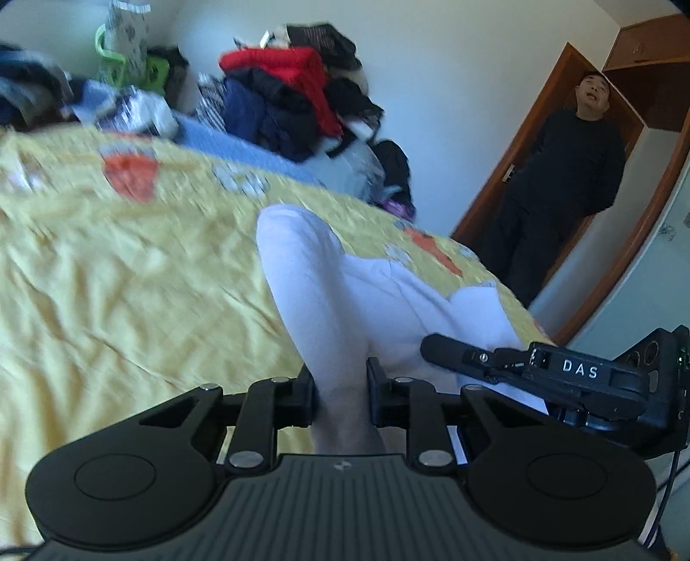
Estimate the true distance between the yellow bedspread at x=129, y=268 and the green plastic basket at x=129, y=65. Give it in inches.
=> about 72.6in
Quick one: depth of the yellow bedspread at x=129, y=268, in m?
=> about 0.224m
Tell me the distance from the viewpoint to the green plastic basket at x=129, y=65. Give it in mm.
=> about 1178mm
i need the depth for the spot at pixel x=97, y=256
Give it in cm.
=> about 21.2cm
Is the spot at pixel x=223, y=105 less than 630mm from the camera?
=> no
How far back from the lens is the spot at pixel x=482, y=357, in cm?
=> about 17.1cm
